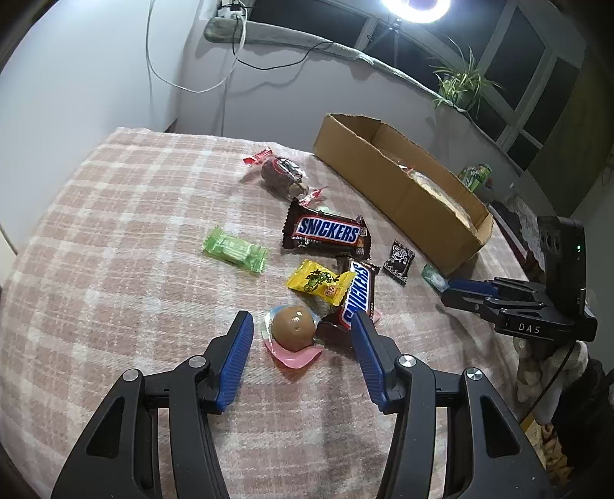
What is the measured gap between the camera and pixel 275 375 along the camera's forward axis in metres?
0.124

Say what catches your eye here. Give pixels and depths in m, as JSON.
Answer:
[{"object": "green wrapped sweet", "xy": [235, 250], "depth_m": 0.169}, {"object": "bench", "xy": [114, 238], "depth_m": 0.140}, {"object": "yellow packet", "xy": [320, 282], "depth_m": 0.158}]

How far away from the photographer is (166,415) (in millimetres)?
88

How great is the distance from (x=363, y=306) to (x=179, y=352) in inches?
4.62

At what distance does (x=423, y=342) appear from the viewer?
170mm

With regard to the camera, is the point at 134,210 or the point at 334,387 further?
the point at 134,210

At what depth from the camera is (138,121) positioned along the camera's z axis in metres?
0.317

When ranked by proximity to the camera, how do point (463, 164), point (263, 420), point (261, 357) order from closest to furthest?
point (263, 420) → point (261, 357) → point (463, 164)

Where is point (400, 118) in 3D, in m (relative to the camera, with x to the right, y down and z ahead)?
(0.323, -0.455, 0.639)

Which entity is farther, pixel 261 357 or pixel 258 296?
pixel 258 296

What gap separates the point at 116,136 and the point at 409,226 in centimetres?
39.6

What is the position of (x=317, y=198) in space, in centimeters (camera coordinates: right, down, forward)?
(1.6, -6.1, 24.8)

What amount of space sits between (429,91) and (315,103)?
1.289 feet

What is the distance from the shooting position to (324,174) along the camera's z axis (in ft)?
0.940

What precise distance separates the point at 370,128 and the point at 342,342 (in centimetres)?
37.1

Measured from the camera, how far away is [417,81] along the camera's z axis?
1.769 feet

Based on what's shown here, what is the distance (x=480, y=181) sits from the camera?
0.750m

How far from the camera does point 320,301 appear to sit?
0.169m
